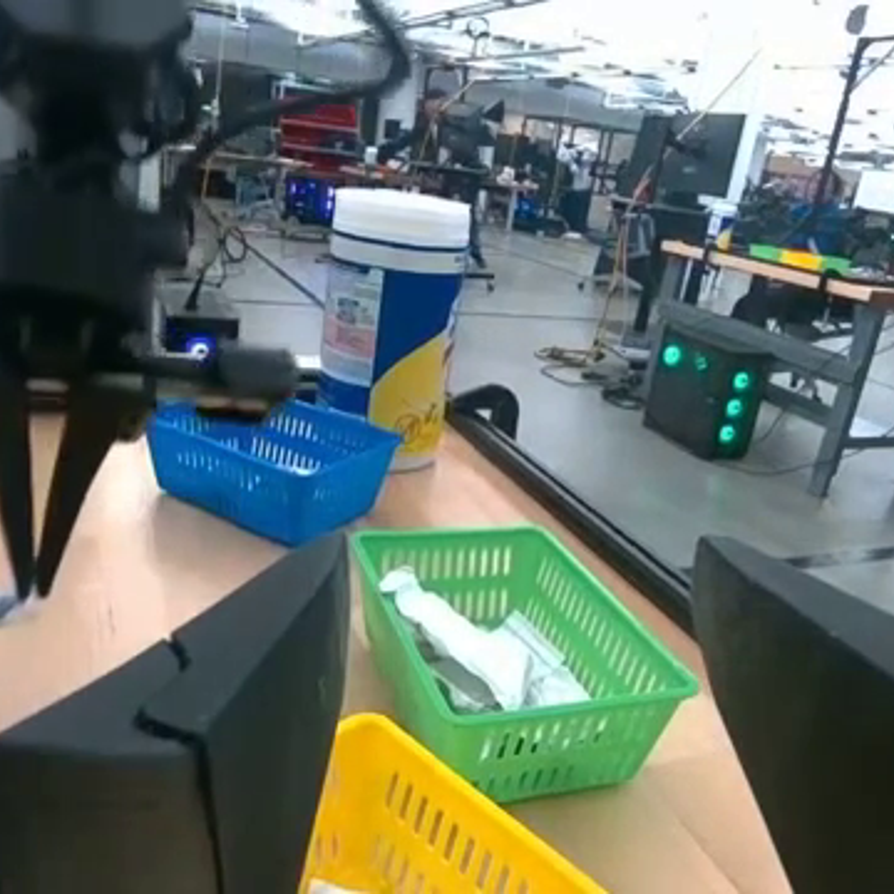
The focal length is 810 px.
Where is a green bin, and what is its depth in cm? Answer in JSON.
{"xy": [530, 753], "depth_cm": 33.6}
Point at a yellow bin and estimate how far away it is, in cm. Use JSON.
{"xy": [415, 833], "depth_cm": 26.9}
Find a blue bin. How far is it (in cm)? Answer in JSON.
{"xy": [281, 475], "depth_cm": 51.0}
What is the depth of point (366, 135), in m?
4.029
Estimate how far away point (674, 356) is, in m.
3.161
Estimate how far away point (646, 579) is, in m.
0.554
